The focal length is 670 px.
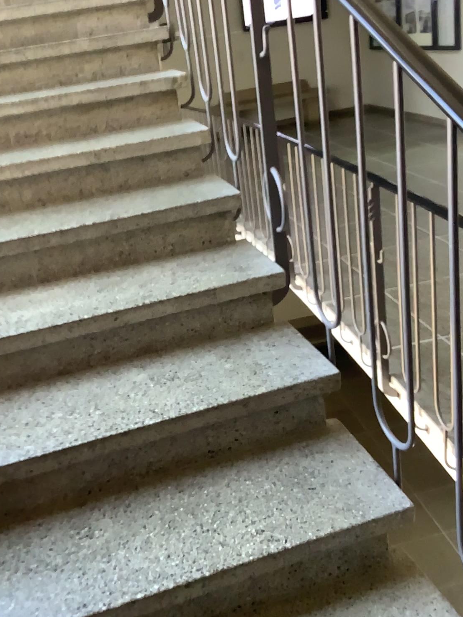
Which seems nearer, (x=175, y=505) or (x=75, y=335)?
(x=175, y=505)

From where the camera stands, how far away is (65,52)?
2.59 metres

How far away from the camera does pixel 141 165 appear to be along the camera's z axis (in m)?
2.20

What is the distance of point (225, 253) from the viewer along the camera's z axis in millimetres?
2021

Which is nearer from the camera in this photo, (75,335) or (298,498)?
(298,498)

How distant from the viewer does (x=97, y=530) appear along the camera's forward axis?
4.65 feet

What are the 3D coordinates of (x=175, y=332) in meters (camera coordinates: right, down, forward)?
(-0.15, 0.06, 1.78)

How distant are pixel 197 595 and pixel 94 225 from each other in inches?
41.4

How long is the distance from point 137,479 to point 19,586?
35 cm

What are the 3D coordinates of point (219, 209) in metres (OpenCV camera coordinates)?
(-0.04, -0.30, 2.03)

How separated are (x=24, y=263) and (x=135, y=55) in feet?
3.75

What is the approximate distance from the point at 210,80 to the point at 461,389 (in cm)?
133

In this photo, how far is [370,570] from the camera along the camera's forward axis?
4.70 ft

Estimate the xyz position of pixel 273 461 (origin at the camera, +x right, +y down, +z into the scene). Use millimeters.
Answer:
(95, 350, 1573)

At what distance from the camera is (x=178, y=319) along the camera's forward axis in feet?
5.81

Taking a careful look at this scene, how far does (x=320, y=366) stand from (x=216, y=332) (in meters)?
0.33

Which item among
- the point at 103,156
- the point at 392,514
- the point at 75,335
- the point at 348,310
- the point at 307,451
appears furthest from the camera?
the point at 348,310

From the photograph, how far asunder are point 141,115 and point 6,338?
3.65ft

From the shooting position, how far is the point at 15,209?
2.12 m

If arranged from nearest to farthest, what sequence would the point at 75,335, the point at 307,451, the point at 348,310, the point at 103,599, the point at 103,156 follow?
the point at 103,599, the point at 307,451, the point at 75,335, the point at 103,156, the point at 348,310

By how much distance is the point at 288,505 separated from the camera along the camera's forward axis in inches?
55.9

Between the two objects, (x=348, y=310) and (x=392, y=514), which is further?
(x=348, y=310)

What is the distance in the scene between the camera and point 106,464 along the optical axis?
151cm
